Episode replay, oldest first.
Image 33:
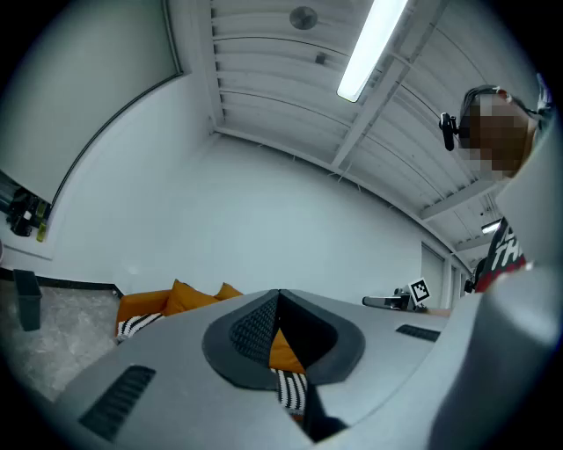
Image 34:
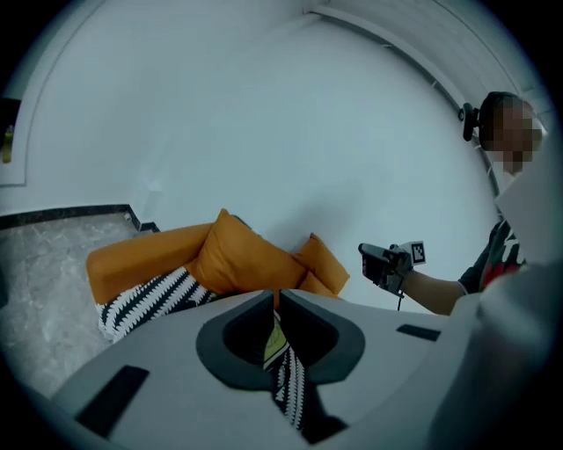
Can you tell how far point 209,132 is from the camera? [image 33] 5.2ft
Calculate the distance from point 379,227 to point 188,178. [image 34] 4.0ft
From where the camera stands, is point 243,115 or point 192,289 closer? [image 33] point 192,289
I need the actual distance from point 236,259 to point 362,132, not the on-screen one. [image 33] 6.0ft
